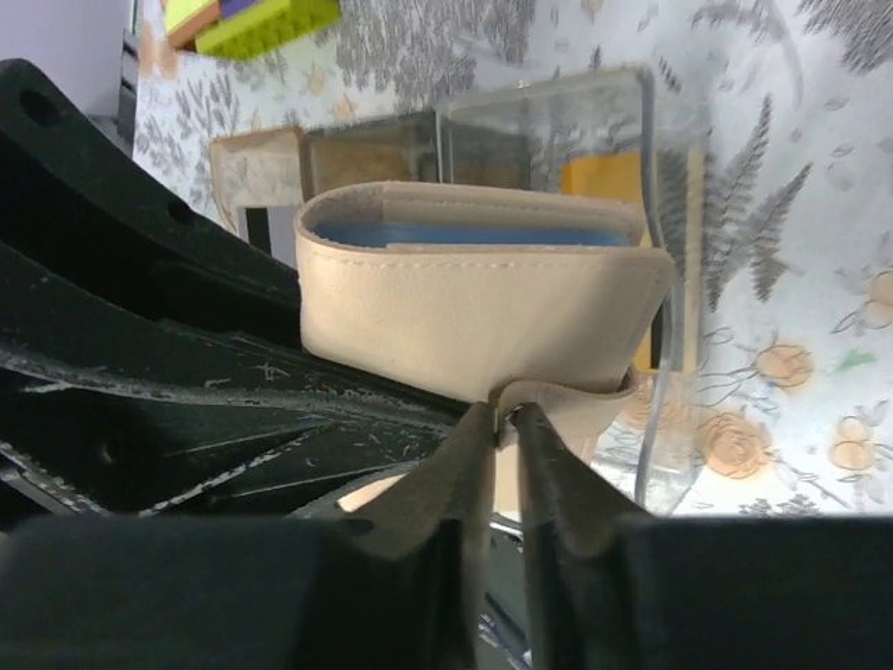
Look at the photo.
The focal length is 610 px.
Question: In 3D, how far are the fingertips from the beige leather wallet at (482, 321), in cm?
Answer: 3.0 centimetres

